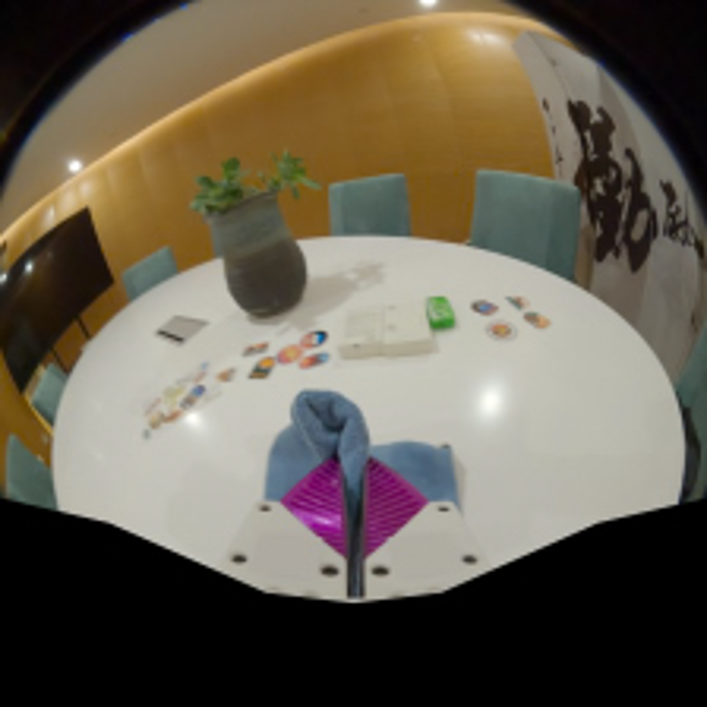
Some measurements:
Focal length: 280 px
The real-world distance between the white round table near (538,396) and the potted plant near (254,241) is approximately 59.0 cm.
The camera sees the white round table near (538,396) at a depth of 30.9 cm.
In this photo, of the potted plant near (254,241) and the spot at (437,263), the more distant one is the spot at (437,263).
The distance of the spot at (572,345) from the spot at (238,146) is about 341.2 cm.
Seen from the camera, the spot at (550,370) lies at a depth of 33.3 cm.
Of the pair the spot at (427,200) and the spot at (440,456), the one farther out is the spot at (427,200).
